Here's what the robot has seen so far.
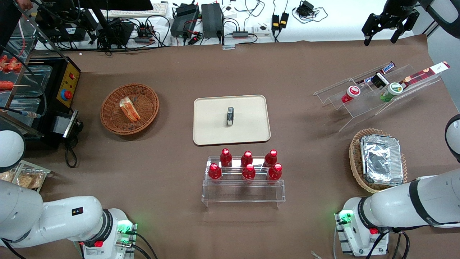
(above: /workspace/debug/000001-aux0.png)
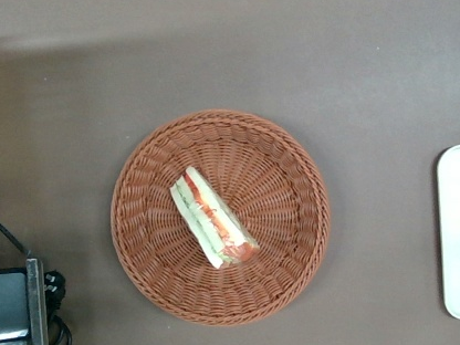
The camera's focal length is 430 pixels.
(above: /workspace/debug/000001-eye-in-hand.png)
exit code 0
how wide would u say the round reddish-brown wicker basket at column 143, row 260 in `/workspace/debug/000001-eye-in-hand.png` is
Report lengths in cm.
29.3 centimeters
